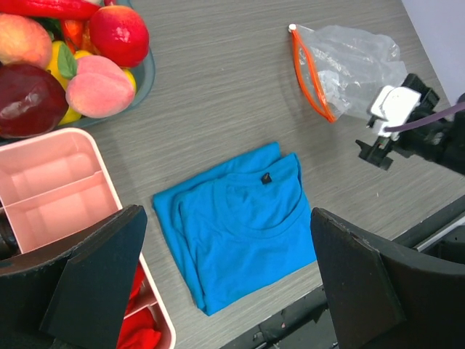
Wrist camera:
Measure the gap from the fingertips to the plate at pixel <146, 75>. 12.7 inches
Which way is the red fruit, left or right of the gripper jaws? Left
how much further does the gripper need to advance to be level with the red fruit 10.8 inches
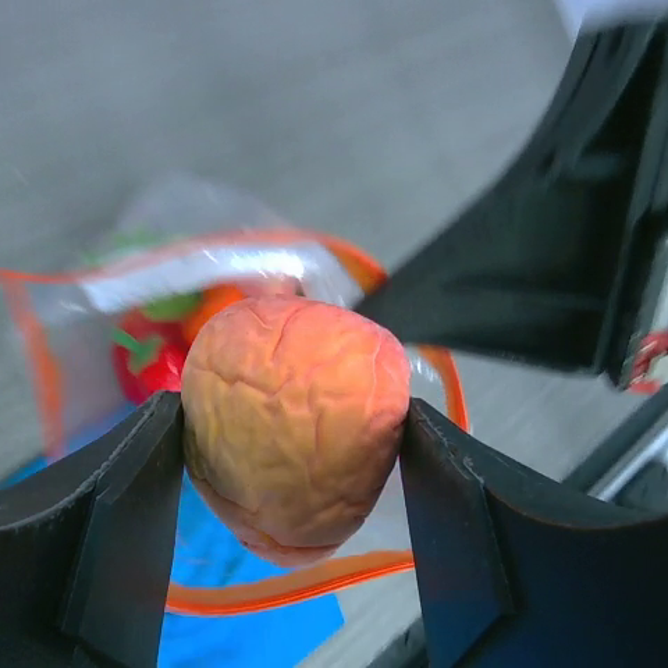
Measure the gap from the fingertips to the wrinkled peach-orange plastic toy fruit. 1.3 inches
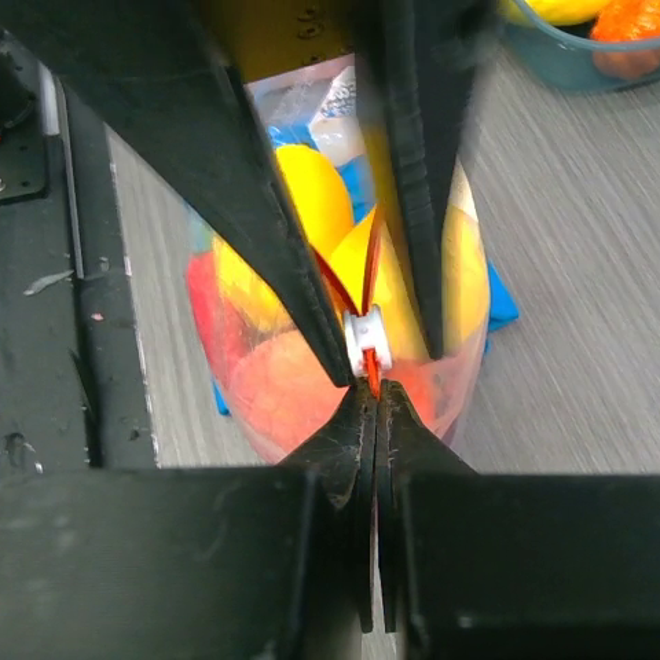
Measure the gap from the fingertips to the orange-red zipper at pixel <370, 363>. 0.7 inches
